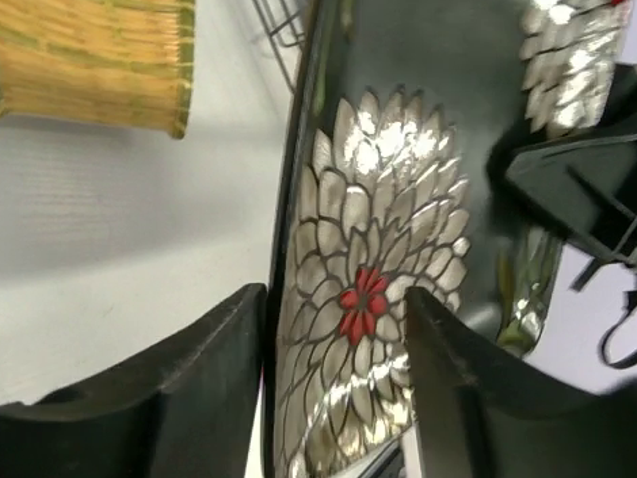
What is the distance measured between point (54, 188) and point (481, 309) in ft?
0.774

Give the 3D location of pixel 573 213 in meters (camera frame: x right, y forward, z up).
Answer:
(0.117, 0.234, 0.012)

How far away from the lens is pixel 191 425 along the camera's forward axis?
0.305 ft

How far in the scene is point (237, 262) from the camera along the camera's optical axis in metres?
0.433

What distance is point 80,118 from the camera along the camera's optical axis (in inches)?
11.29

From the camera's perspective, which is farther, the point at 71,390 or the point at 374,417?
the point at 374,417

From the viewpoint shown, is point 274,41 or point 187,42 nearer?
point 187,42

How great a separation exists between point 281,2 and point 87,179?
290 mm

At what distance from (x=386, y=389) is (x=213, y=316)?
0.068 m

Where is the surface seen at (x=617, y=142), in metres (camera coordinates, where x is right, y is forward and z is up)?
(0.137, 0.232, 0.044)

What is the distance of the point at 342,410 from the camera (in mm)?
150

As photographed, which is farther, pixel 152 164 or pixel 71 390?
pixel 152 164

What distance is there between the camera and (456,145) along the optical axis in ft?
0.535

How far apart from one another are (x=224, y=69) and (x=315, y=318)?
1.136ft

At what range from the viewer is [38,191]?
291mm

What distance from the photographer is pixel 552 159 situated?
0.720 feet

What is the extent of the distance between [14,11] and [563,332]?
771 mm

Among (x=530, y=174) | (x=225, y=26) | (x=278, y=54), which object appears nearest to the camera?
(x=530, y=174)

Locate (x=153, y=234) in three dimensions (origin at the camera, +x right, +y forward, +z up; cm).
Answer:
(-10.9, 35.9, 0.3)

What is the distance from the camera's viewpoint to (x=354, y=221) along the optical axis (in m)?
0.135

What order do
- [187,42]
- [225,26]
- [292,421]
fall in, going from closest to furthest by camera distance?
[292,421]
[187,42]
[225,26]

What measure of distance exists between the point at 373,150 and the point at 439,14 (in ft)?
0.142

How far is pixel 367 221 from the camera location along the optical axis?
13.9 cm
